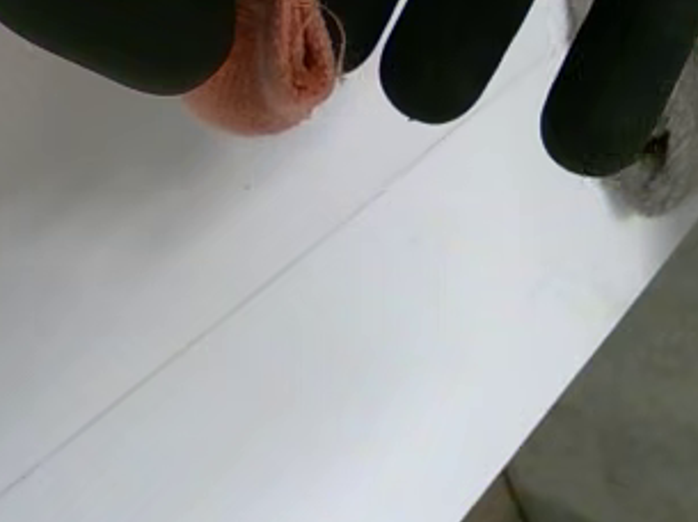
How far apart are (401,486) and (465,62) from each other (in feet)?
0.76

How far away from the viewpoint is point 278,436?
293 millimetres

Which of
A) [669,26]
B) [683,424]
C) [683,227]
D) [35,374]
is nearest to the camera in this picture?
[669,26]

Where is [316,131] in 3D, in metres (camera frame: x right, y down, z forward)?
(-0.011, -0.043, 0.296)

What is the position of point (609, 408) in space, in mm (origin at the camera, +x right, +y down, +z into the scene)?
(337, 188, 1213)

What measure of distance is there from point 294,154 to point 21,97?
0.09 meters

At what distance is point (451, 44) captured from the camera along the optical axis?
0.12 metres

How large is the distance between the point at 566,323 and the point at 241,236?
174mm

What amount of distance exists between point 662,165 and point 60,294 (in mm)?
264

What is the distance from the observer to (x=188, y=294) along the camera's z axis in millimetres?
268

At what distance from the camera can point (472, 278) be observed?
0.35m

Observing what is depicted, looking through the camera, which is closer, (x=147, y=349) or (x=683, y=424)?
(x=147, y=349)

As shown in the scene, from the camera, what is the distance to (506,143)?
1.190 ft

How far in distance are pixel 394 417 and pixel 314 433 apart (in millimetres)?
37

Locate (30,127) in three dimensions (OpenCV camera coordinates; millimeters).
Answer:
(-83, -35, 231)

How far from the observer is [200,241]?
26.9 cm

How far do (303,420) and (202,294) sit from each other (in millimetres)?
58

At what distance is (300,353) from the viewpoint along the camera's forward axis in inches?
11.73

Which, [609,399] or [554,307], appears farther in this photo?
[609,399]

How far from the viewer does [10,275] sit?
0.23 metres

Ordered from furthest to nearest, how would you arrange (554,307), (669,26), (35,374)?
(554,307) → (35,374) → (669,26)

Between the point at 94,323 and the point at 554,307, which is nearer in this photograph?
the point at 94,323

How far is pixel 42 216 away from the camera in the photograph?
0.774ft
